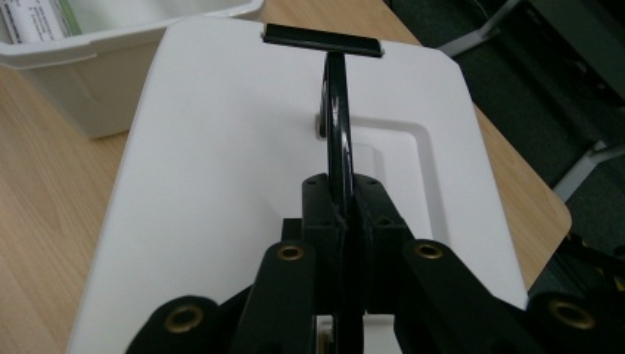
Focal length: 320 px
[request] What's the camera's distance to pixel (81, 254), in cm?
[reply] About 26.0 cm from the camera.
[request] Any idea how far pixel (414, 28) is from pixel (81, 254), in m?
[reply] Around 1.545 m, point to point.
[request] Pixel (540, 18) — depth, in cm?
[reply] The camera is 164.0 cm from pixel (540, 18).
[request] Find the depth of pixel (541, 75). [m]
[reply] Around 1.583 m.
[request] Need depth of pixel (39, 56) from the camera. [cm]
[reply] I'd say 18.1 cm.
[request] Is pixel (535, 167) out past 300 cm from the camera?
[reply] no
